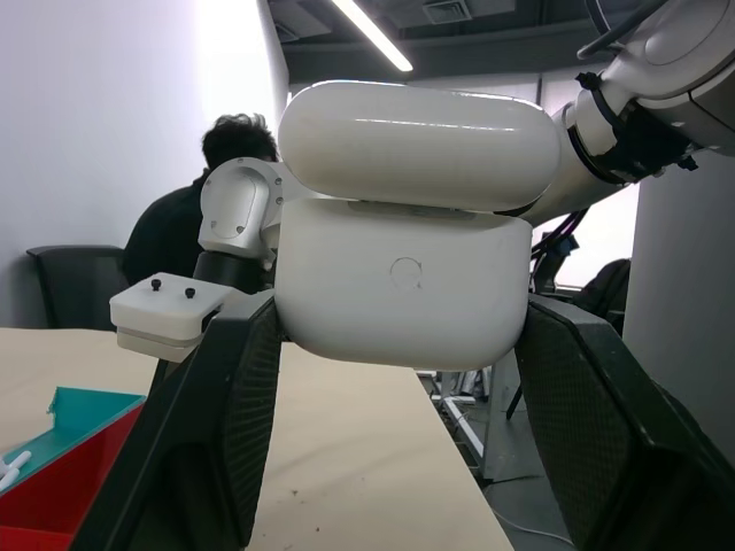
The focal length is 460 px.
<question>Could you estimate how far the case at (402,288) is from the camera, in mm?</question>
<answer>86mm.</answer>
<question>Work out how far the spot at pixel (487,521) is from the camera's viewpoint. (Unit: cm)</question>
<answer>31.1cm.</answer>
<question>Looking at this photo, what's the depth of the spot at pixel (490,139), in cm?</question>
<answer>7.6cm.</answer>
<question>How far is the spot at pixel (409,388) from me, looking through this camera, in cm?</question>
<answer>57.2cm.</answer>
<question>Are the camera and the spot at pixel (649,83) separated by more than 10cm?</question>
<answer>Yes.</answer>
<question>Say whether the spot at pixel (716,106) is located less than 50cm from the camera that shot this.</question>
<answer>Yes.</answer>
